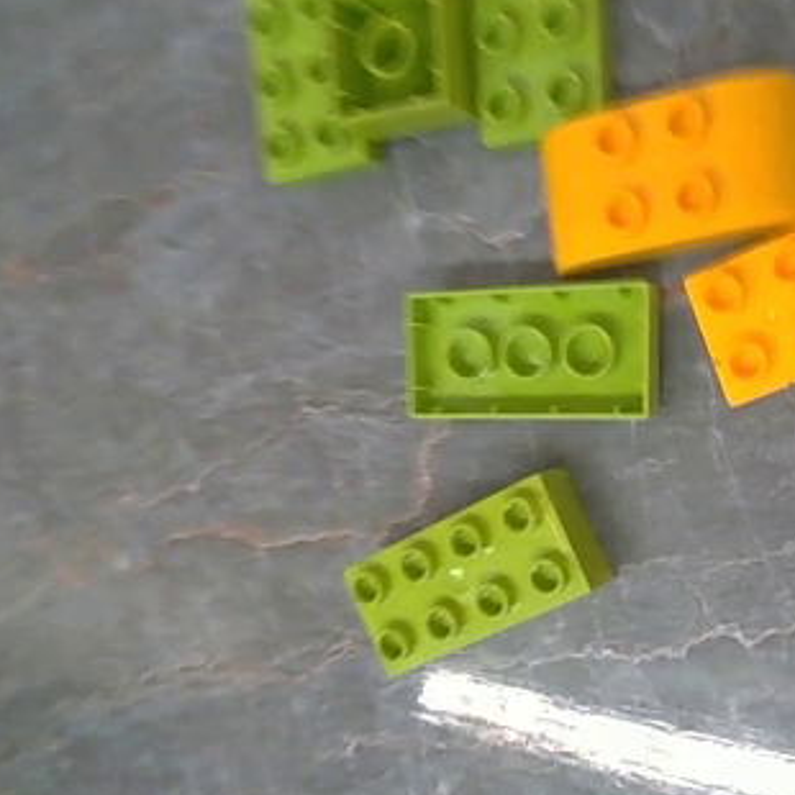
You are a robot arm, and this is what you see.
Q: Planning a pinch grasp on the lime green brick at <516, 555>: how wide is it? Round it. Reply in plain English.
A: To grasp the lime green brick at <516, 555>, the gripper must open about 3 cm.
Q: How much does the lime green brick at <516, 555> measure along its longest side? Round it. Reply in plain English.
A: The longest visible dimension of the lime green brick at <516, 555> is 7 cm.
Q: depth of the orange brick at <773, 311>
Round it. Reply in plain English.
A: The orange brick at <773, 311> sits 22 cm from the camera.
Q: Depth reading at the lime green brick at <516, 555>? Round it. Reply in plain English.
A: In this image, the depth of the lime green brick at <516, 555> is roughly 25 cm.
